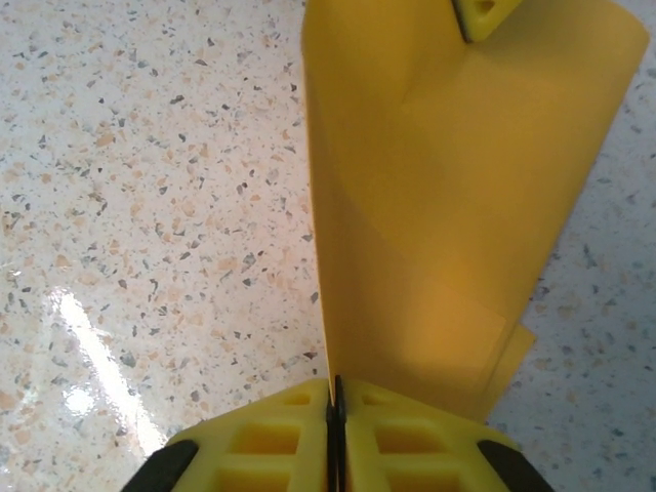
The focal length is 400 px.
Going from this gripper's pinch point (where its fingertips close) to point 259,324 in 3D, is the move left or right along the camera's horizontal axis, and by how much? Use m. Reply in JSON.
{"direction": "left", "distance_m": 0.020}

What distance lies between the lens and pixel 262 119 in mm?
121

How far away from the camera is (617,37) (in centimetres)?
12.4

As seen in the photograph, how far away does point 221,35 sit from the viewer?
0.127 metres

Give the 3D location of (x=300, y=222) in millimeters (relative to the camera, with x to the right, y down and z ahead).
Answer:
(-8, -8, 115)

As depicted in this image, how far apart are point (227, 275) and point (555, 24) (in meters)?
0.126

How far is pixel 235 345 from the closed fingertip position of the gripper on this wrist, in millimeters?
32

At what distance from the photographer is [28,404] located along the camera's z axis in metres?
0.105

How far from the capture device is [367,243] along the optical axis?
0.114 m

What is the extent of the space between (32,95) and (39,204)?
1.41 inches

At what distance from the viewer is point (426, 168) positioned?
4.60 inches

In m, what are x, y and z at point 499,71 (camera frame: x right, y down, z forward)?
(0.051, -0.054, 0.120)

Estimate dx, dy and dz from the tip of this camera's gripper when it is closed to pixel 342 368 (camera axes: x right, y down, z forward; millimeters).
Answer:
(2, -3, 13)

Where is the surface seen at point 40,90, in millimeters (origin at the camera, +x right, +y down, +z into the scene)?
(-89, -49, 123)

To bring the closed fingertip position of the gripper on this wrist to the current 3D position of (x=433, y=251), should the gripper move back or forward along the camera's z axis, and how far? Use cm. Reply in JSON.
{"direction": "forward", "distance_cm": 2.0}

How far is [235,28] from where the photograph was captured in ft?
0.418

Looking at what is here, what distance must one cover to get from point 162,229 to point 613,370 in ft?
0.426

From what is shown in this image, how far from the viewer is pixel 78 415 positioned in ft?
0.342

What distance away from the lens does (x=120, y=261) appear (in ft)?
0.368

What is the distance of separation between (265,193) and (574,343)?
9.5cm

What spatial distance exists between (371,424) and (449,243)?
61 millimetres

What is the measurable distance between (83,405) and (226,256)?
54 millimetres
